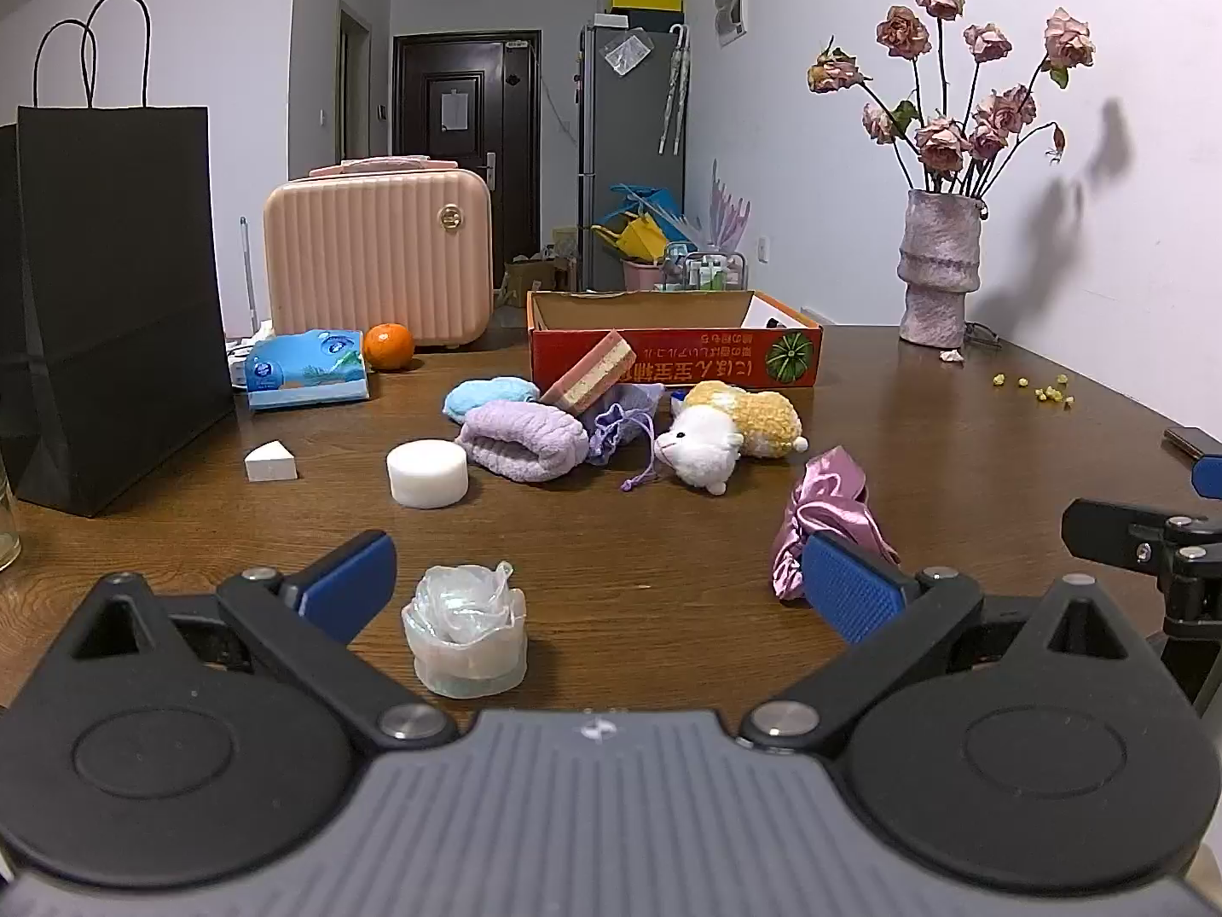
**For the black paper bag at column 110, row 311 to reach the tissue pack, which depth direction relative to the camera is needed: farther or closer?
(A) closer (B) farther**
B

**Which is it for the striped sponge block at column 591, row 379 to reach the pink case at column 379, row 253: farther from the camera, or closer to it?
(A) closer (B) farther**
B

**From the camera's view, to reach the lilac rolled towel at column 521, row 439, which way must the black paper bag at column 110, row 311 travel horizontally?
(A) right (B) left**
A

